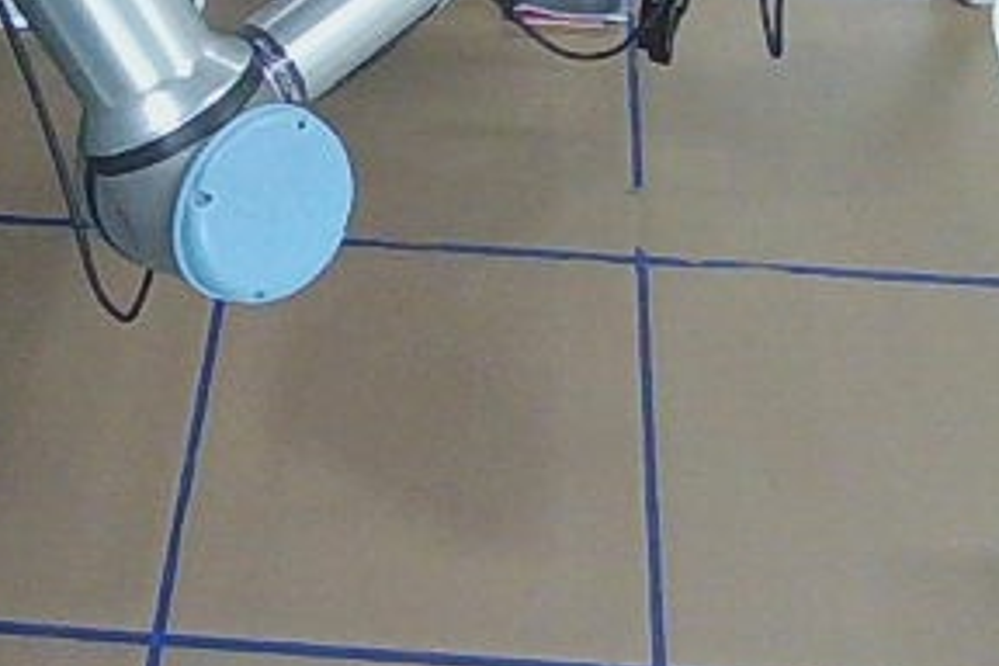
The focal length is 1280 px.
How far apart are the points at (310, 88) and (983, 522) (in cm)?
67.5
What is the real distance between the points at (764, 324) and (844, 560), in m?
0.236
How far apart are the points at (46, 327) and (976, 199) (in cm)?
91.8
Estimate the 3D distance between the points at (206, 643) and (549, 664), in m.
0.274
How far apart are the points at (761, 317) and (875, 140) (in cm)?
27.3
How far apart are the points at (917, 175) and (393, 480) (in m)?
0.634
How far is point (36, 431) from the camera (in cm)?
112.8
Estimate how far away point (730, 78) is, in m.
1.383
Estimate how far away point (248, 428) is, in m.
1.135
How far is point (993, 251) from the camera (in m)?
1.247
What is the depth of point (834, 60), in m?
1.394
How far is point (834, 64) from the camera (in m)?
1.392
